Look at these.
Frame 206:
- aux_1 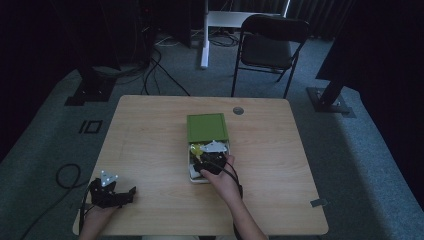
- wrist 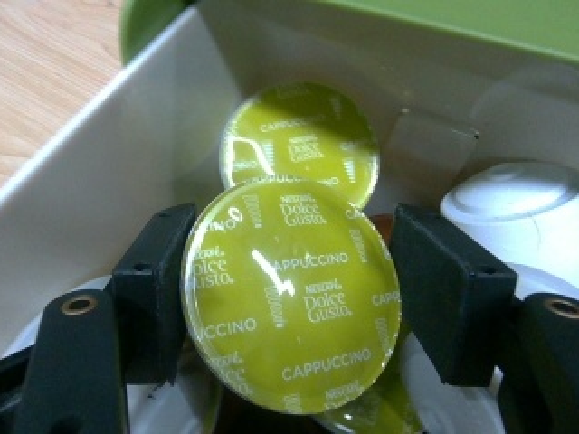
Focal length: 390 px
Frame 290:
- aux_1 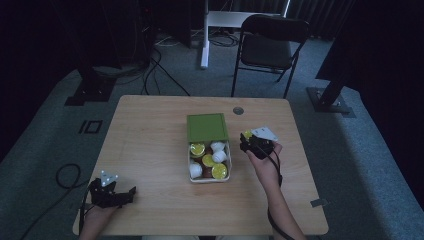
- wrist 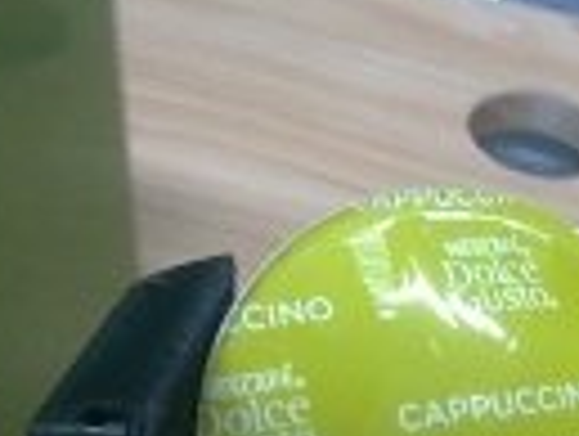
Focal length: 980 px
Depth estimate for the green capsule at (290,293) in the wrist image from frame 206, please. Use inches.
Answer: Depth: 3.0 inches.
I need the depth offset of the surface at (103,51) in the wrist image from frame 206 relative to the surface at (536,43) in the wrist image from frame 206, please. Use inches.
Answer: by 7.7 inches
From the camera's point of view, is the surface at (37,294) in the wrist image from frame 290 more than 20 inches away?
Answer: no
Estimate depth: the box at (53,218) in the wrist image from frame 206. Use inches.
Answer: 2.9 inches or so.
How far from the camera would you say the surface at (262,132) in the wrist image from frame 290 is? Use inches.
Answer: Approximately 12.9 inches.
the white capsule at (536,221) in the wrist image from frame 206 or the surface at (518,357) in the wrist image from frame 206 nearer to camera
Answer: Closer: the surface at (518,357) in the wrist image from frame 206
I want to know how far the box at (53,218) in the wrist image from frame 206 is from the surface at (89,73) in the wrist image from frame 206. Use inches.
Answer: The distance is about 8.8 inches.
